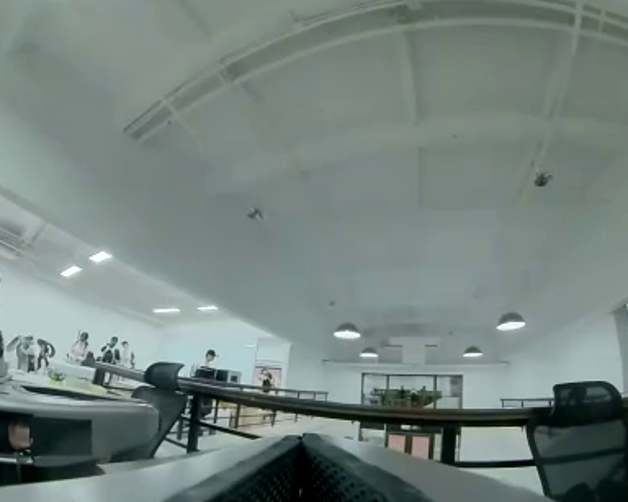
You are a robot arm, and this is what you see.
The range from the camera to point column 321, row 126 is 272.5 cm.
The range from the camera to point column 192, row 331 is 548.8 cm.
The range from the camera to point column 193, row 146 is 287.9 cm.
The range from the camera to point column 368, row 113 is 254.4 cm.
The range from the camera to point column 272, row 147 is 294.8 cm.
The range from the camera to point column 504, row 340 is 498.5 cm.
